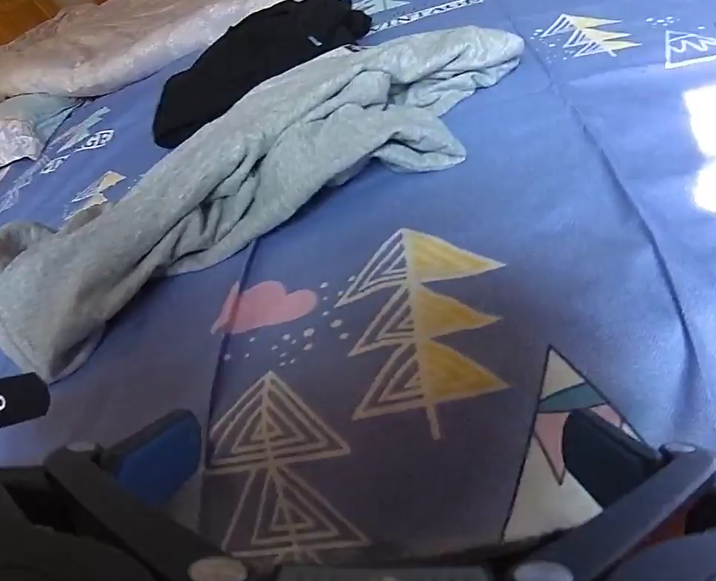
Which of these is closer to the viewer: point (137, 73) or point (319, 145)?
A. point (137, 73) B. point (319, 145)
B.
What's nearer the camera in this picture, point (539, 190) or point (32, 262)?
A. point (32, 262) B. point (539, 190)
B.
If I'm looking through this camera, how far away is point (331, 246)?
A. 163.1 centimeters B. 30.6 centimeters C. 53.5 centimeters D. 93.4 centimeters
B.
Could you estimate how far point (457, 215) is from the camera?
A. 118.5 centimeters B. 73.8 centimeters C. 28.6 centimeters D. 45.9 centimeters
C.
Point (445, 197) — depth?
A. 51.0 centimeters B. 29.9 centimeters C. 17.5 centimeters
B.
how far is it point (539, 190) to point (32, 262)
A. 17.2 centimeters B. 59.8 centimeters C. 32.0 centimeters
C.
